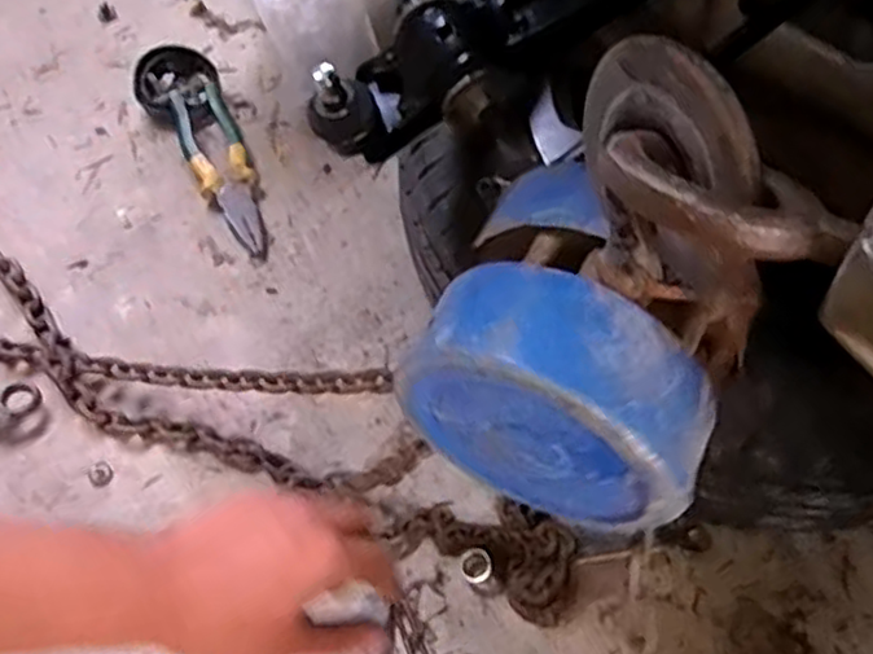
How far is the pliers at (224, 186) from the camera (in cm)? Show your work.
Opposite edges: (181, 87), (256, 260)
Real size parallel to the image plane ≈ 17.6 cm
Apparent size = √((256 - 181)² + (260 - 87)²) = 189 px
Focal length ≈ 850 px
Depth = focal length · real size / apparent size = 850 · 17.6 / 189 = 79.2 cm
